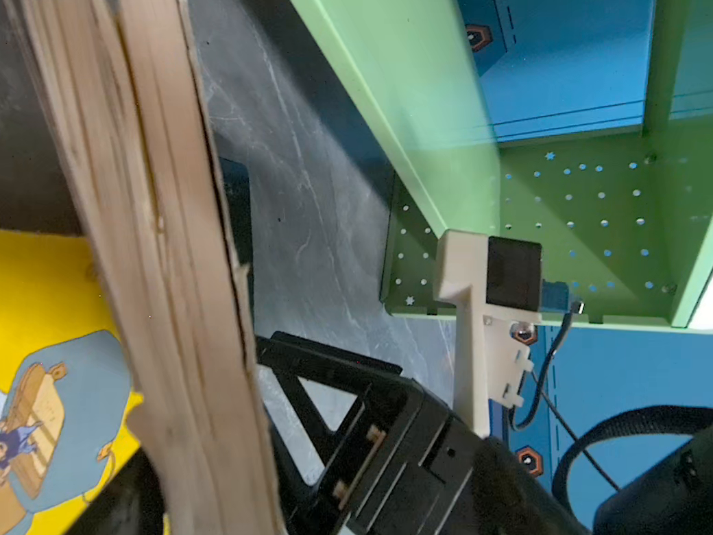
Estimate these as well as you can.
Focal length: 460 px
Can you estimate how far the point at (452, 418) is from the point at (402, 282)?
(1) 644 mm
(2) 367 mm
(2) 367 mm
Say the depth of the point at (411, 513).
(1) 50 mm
(2) 171 mm
(3) 75 mm
(4) 114 mm
(2) 171 mm
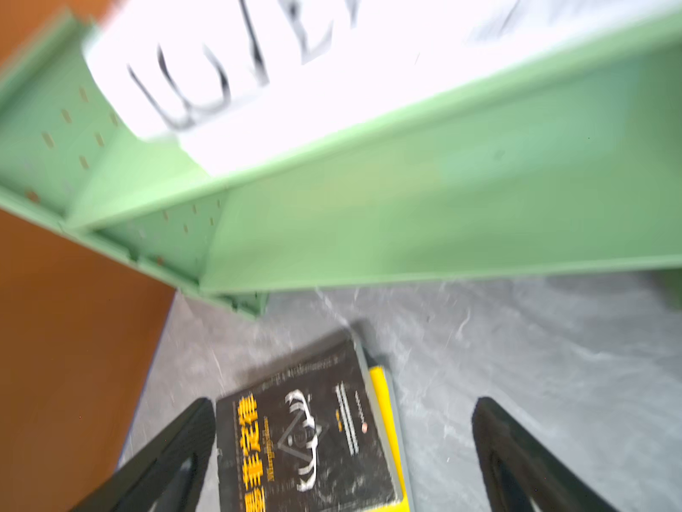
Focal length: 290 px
Can you estimate how far the point at (57, 270) is from the point at (257, 223)?
(1) 400 mm
(2) 216 mm
(1) 400 mm
Say the depth of the point at (57, 270).
(1) 495 mm
(2) 257 mm
(1) 495 mm
